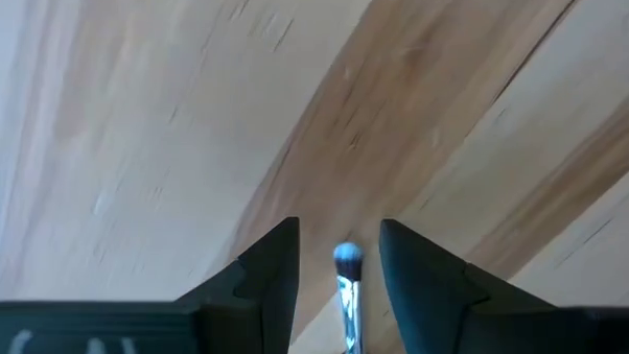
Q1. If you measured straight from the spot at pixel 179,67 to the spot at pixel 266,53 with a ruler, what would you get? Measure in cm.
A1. Best guess: 3 cm.

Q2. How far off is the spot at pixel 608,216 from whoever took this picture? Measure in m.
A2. Maybe 0.10 m.

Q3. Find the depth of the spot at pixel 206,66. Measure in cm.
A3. Roughly 10 cm.

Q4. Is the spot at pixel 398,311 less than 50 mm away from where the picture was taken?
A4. no

